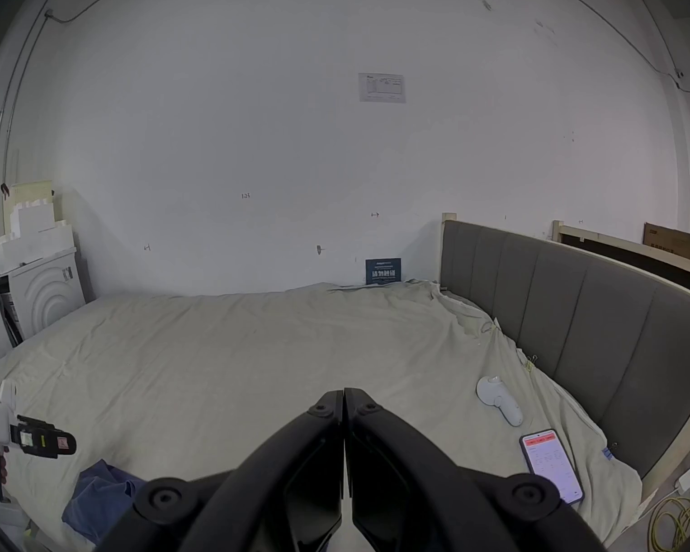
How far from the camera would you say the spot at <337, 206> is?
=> Approx. 1.167 m.
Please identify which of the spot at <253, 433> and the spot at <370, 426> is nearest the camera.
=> The spot at <370, 426>.
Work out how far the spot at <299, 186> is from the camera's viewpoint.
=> Approx. 1.133 m.
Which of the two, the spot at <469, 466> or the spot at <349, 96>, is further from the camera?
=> The spot at <349, 96>.
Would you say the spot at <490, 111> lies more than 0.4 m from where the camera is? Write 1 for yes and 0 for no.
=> 1
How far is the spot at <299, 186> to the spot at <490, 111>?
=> Approx. 1.093 m.
